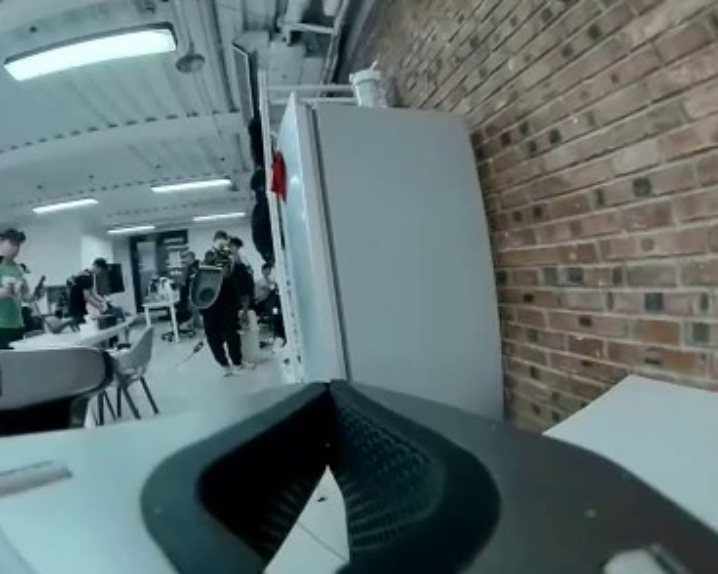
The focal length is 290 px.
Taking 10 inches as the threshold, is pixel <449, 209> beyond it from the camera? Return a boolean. True
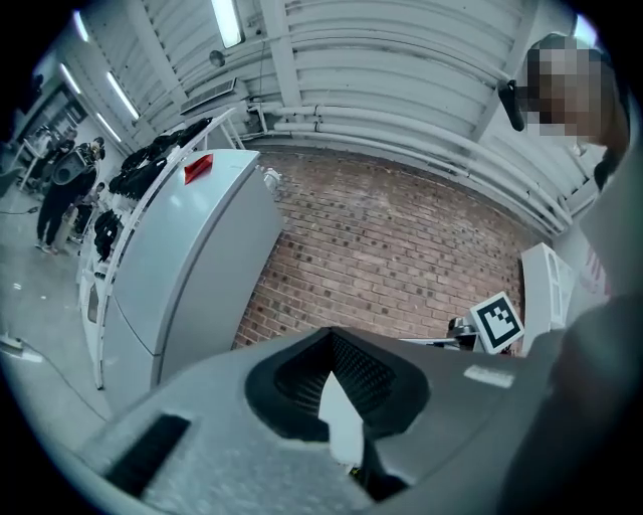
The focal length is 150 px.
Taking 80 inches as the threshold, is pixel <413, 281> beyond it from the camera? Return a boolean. False
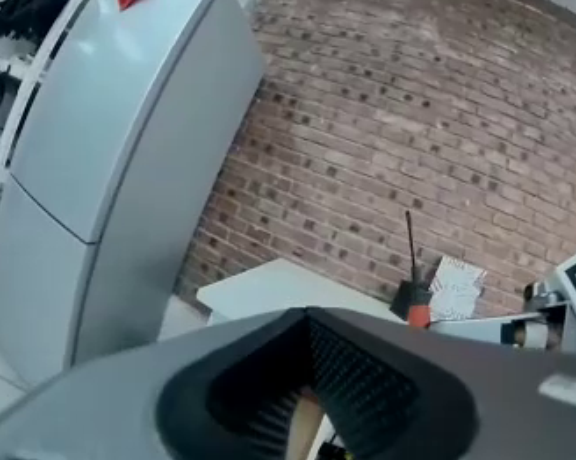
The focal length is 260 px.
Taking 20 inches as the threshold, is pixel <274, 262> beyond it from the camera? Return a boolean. True
